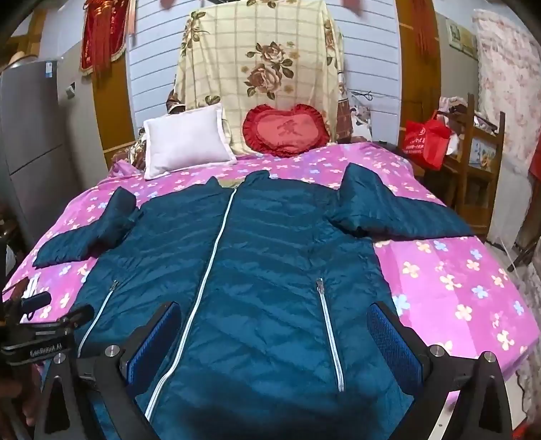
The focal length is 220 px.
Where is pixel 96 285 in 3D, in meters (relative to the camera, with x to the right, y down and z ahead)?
(-0.327, 0.113, 0.304)

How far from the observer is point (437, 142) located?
918 mm

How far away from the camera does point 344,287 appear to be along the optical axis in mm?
289

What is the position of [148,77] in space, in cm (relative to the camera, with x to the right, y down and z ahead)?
(-77.6, -94.1, 105.0)

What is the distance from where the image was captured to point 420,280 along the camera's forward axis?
0.310m

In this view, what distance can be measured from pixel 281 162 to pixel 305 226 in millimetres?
528

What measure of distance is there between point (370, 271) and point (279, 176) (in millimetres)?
505

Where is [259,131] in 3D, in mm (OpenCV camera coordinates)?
(-59, -474, 1117)

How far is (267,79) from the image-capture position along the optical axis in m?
1.027

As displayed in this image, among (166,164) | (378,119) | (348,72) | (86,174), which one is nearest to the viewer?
(166,164)

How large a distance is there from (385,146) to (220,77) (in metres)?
1.068

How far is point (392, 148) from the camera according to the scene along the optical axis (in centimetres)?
122.3

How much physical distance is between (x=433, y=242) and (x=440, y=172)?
2.945 feet

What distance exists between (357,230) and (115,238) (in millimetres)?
506

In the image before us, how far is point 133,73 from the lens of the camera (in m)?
1.017

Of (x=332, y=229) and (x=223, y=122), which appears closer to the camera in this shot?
(x=332, y=229)

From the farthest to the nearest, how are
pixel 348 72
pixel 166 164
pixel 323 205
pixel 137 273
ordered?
pixel 348 72 → pixel 166 164 → pixel 323 205 → pixel 137 273

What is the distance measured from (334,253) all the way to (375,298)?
11.0cm

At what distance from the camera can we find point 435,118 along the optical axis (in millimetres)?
953

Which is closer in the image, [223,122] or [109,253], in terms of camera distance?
[109,253]

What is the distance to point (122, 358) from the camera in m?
0.055

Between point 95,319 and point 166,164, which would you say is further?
point 166,164

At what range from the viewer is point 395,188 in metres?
0.642
